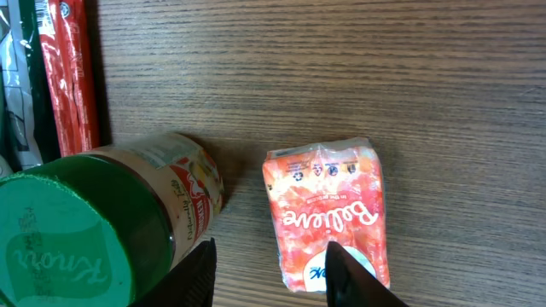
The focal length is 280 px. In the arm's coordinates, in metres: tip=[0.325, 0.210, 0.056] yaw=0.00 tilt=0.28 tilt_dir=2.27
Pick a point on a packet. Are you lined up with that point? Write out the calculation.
Packet: at (322, 176)
Where the gripper would land: (284, 209)
Offset right in the picture ≈ 0.017 m
Offset up in the picture ≈ 0.017 m
Picture right, in the arm's axes = (cos(yaw), sin(yaw)) = (cos(0.00), sin(0.00)) = (1.000, 0.000)
Picture up, in the arm's axes = (-sin(yaw), cos(yaw)) = (0.000, 1.000)
Move = offset right × picture right + offset up × picture up = 0.017 × (1.000, 0.000) + 0.017 × (0.000, 1.000) = (0.017, 0.017) m
Target = tip + move = (0.325, 0.210) + (0.017, 0.017) = (0.342, 0.227) m
Distance to move = √(0.017² + 0.017²) = 0.024 m
Lined up (within 0.02 m)? 0.024 ≥ 0.02, so no
